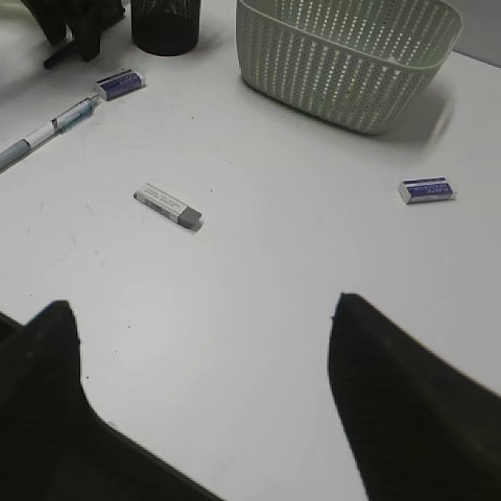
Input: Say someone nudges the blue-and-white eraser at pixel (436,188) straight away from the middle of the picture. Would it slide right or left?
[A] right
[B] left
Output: A
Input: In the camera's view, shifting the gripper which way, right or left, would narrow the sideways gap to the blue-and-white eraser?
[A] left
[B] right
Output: B
